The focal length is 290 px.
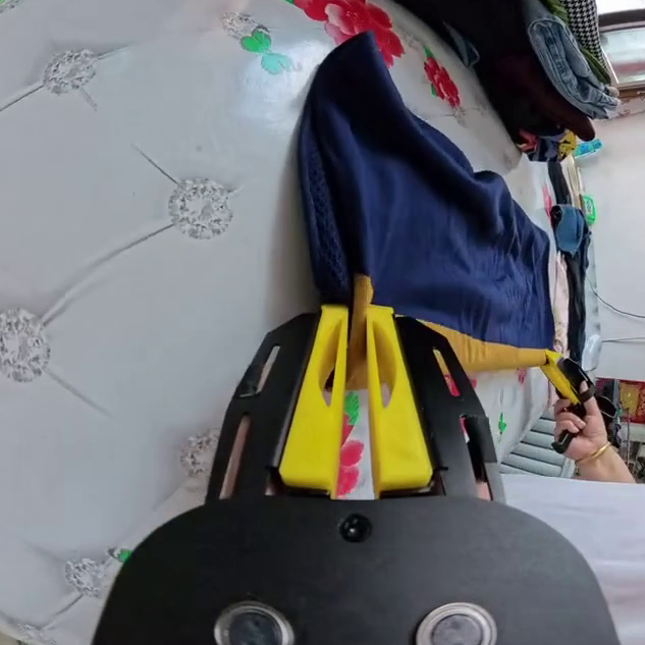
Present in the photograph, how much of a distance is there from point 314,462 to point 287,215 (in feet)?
0.439

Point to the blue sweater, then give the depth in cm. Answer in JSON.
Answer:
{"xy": [420, 215], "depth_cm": 21.8}

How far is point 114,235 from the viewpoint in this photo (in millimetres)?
109

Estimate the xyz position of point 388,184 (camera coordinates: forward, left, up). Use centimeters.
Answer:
(19.4, -4.7, 10.2)

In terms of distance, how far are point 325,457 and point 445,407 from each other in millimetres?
36

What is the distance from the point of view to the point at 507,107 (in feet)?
1.072

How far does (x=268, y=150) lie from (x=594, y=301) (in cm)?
191.0

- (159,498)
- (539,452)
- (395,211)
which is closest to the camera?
(159,498)

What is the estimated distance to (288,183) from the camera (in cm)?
15.7

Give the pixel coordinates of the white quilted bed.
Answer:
(73, 215)

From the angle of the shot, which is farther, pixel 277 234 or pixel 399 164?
pixel 399 164

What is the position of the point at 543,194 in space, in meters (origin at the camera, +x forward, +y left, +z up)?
(0.533, -0.547, 0.322)

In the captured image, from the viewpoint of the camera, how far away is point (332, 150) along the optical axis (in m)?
0.159

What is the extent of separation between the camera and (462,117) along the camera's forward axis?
0.916ft

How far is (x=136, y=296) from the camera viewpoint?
11.7 cm

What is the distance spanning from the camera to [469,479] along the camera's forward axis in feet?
0.190

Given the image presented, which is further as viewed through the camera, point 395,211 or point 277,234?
point 395,211

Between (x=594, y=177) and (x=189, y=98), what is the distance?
2157 mm

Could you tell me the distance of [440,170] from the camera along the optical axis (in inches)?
8.43
